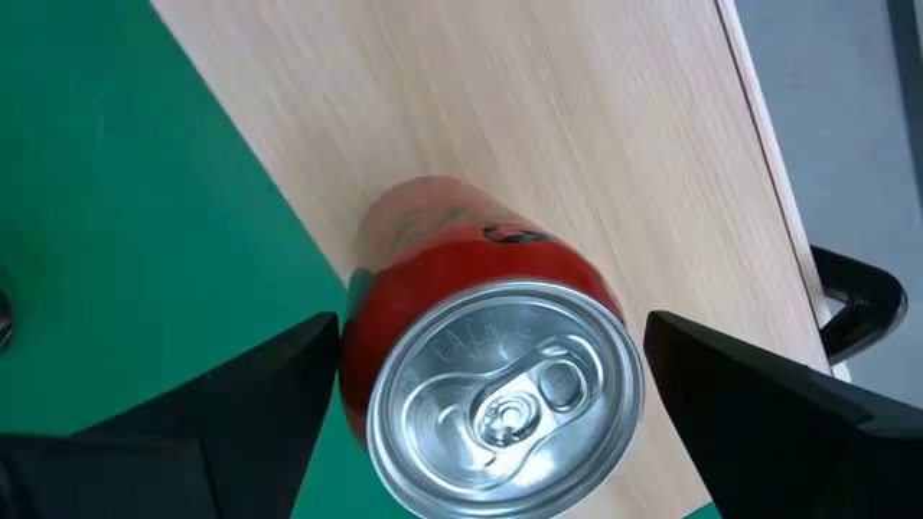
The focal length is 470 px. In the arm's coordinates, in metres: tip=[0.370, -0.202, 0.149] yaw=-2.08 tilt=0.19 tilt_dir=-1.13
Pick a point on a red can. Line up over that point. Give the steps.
Red can: pixel (491, 382)
Where the gripper would land: (504, 336)
Offset right in the image: about -0.007 m
Offset up in the image: about -0.003 m
Image right, in the arm's axes = (cos(yaw), sin(yaw)) = (cos(-2.08), sin(-2.08)) = (-0.487, -0.873)
Image up, in the arm's axes = (-sin(yaw), cos(yaw)) = (0.873, -0.487)
Move = offset right * image right + offset up * image up = -0.007 * (-0.487, -0.873) + (-0.003) * (0.873, -0.487) = (0.001, 0.008) m
New position = tip + move = (0.370, -0.202) + (0.001, 0.008) = (0.371, -0.194) m
Length of the move = sqrt(0.001^2 + 0.008^2) = 0.008 m
Already lined up (within 0.02 m)? 0.008 < 0.02, so yes
